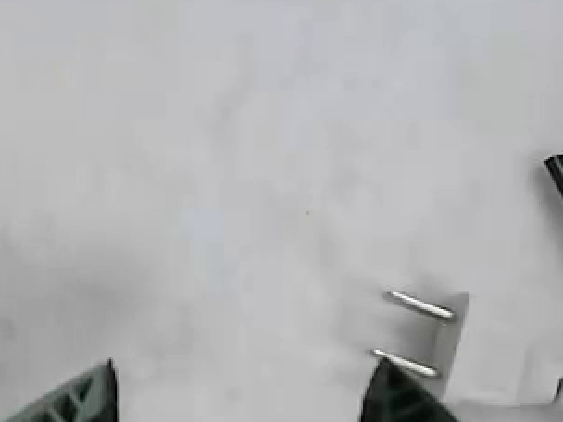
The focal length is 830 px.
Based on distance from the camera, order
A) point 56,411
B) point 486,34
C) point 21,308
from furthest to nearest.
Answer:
point 486,34 → point 21,308 → point 56,411

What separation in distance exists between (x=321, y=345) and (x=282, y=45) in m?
0.072

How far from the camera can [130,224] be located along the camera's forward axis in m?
0.192

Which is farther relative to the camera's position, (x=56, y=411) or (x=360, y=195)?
(x=360, y=195)

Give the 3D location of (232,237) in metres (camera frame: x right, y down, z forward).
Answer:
(-0.011, 0.006, 0.193)

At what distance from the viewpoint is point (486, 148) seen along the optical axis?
0.662ft

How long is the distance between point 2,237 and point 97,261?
0.023m

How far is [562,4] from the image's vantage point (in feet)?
0.690

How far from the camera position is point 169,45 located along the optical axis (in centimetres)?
20.2

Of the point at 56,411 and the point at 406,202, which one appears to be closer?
the point at 56,411

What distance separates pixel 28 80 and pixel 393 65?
0.087 meters

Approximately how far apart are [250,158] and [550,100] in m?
0.070

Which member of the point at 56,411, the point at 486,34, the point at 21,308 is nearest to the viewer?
the point at 56,411

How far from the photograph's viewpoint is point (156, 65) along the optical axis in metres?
0.201

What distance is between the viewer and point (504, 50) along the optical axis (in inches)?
8.15

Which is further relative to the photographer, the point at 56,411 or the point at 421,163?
the point at 421,163

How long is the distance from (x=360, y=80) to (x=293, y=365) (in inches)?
2.71

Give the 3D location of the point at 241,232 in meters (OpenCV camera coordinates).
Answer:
(-0.009, 0.005, 0.194)

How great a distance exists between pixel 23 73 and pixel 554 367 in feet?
0.449

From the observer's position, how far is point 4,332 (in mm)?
185

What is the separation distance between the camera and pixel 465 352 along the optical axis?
179 millimetres

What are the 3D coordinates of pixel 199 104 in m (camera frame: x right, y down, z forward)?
(-0.020, -0.025, 0.199)

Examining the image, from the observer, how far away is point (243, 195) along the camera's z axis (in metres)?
0.195
